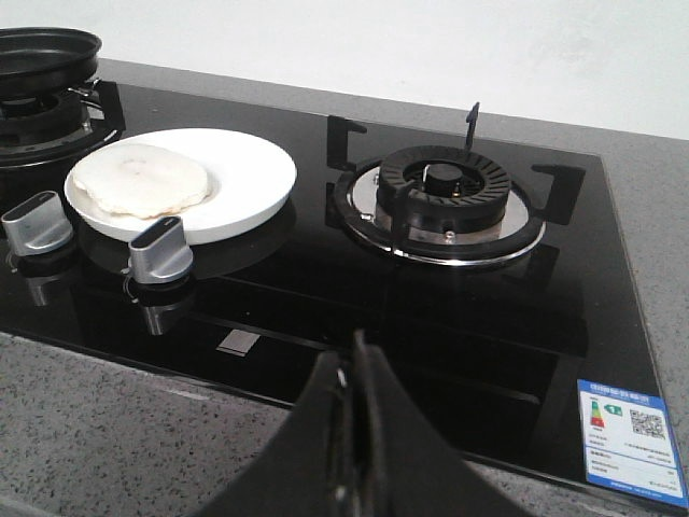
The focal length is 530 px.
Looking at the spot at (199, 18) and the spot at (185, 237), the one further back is the spot at (199, 18).
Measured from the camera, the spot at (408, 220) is 42.2cm away.
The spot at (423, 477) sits 6.5cm from the camera.
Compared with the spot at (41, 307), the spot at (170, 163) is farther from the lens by 11.6cm.
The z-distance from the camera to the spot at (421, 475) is 6.5cm.
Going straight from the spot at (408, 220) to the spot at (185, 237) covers 17.1cm.
